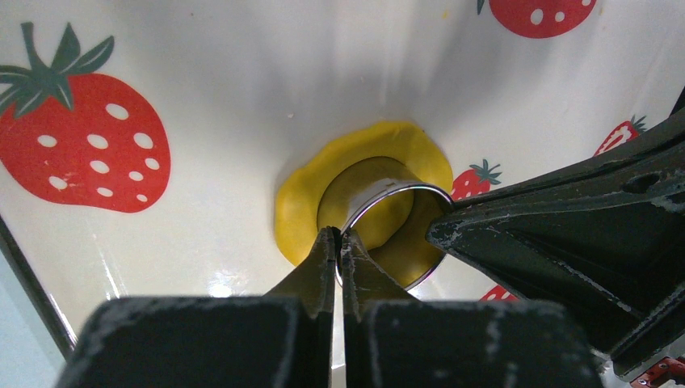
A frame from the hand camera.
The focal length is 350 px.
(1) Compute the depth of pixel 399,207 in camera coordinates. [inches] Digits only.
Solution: 7.1
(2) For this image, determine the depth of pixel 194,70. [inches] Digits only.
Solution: 4.7
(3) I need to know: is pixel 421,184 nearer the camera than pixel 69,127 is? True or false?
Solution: false
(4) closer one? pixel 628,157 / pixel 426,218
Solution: pixel 628,157
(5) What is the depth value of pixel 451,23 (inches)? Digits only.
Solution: 5.8
